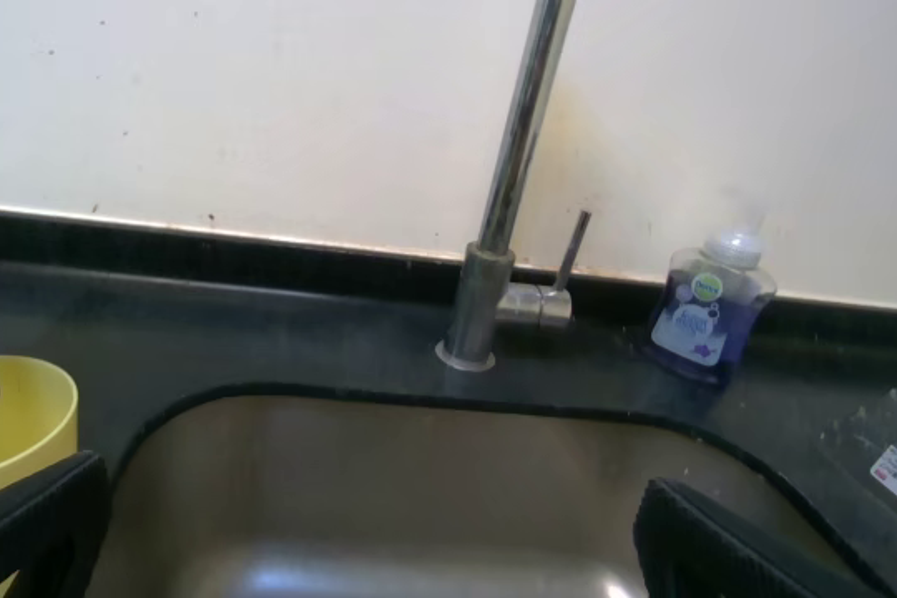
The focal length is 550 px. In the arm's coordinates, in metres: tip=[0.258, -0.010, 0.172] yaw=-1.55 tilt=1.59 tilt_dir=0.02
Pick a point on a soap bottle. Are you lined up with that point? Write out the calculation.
Soap bottle: at (708, 308)
Where the gripper would land if lowered straight down: below the picture
Offset right in the picture ≈ 0.271 m
Offset up in the picture ≈ 0.313 m
Picture right, in the arm's axes = (cos(yaw), sin(yaw)) = (cos(-1.55), sin(-1.55)) = (0.021, -1.000)
Picture up, in the arm's axes = (-sin(yaw), cos(yaw)) = (1.000, 0.021)
Move = offset right * picture right + offset up * picture up = 0.271 * (0.021, -1.000) + 0.313 * (1.000, 0.021) = (0.319, -0.264) m
Goal = tip + move = (0.258, -0.010) + (0.319, -0.264) = (0.577, -0.274) m
Length of the move = sqrt(0.319^2 + (-0.264)^2) = 0.414 m
Lined up (within 0.02 m)? 0.414 >= 0.02, so no
